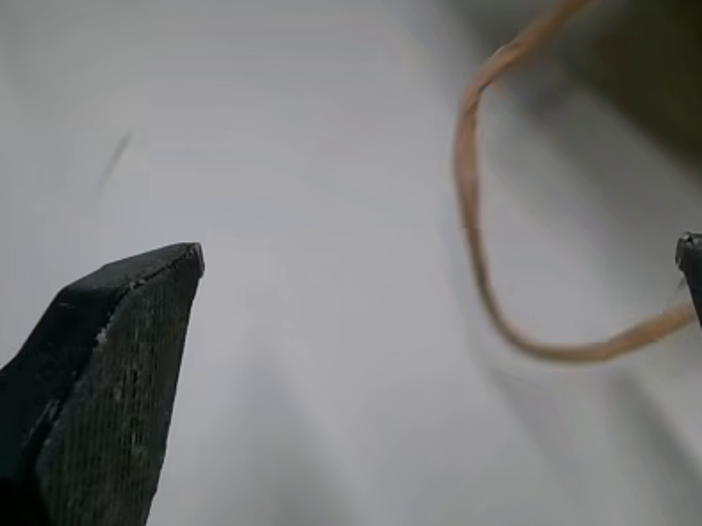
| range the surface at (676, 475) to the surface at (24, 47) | 8 in |
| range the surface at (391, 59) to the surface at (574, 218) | 3 in |
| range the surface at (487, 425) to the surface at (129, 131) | 5 in |
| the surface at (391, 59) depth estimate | 8 in |
